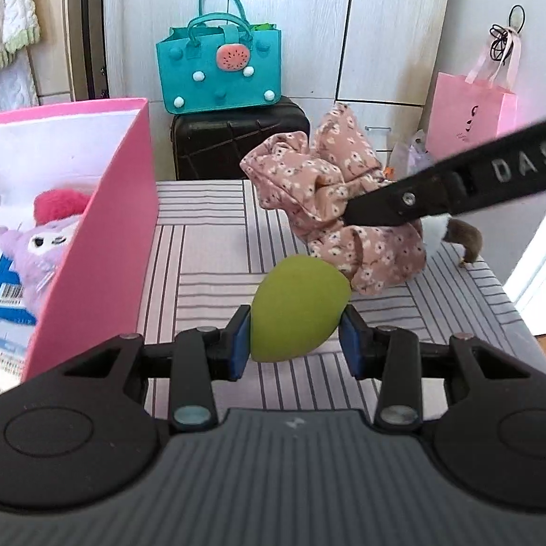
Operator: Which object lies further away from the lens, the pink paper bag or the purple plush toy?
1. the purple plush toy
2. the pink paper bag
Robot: 2. the pink paper bag
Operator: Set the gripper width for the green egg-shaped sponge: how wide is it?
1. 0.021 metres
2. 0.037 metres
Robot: 2. 0.037 metres
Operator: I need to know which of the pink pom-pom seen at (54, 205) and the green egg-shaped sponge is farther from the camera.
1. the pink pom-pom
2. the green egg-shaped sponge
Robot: 1. the pink pom-pom
